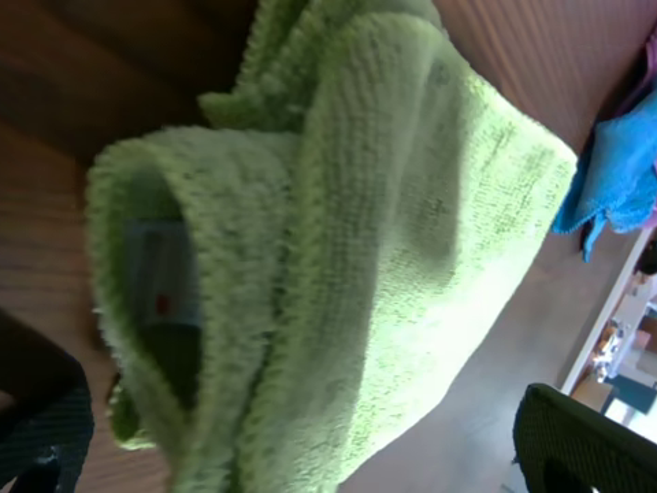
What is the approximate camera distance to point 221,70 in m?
0.090

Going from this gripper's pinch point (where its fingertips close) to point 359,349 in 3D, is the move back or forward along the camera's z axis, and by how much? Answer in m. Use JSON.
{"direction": "back", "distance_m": 0.017}

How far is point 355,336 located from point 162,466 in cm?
8.7

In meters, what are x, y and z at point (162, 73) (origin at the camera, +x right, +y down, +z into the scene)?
(-0.031, -0.032, 0.081)

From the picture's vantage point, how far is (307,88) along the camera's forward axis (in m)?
0.079

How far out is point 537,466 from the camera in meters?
0.089

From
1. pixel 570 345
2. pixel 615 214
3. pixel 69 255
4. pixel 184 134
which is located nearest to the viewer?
pixel 184 134

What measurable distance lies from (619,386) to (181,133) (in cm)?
184.7

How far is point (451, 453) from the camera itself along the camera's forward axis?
0.439 metres

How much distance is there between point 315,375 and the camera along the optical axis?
7.1 cm

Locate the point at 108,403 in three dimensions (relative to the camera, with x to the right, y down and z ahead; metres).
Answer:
(-0.052, 0.037, 0.101)

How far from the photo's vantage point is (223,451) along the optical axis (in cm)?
6.5

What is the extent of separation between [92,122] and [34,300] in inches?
1.38

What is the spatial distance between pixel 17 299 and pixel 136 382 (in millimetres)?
28

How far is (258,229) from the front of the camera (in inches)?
2.39

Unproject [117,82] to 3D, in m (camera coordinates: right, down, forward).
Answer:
(-0.037, -0.029, 0.076)

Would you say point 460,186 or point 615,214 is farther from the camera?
point 615,214

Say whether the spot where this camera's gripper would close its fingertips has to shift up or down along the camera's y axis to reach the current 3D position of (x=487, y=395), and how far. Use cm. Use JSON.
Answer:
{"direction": "down", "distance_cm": 11.5}

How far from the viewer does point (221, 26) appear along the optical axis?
86 millimetres

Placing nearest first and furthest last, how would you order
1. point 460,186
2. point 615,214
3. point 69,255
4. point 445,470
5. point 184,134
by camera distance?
1. point 184,134
2. point 69,255
3. point 460,186
4. point 615,214
5. point 445,470

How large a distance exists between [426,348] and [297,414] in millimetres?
72

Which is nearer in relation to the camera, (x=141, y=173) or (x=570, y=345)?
(x=141, y=173)

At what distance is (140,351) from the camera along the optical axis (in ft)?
0.232

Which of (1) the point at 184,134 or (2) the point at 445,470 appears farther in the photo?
(2) the point at 445,470

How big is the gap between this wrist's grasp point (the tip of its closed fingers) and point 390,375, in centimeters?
3.8

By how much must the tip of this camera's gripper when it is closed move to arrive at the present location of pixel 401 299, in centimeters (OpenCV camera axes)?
(2.5, -2.1, 1.5)

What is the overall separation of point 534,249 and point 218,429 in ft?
0.440
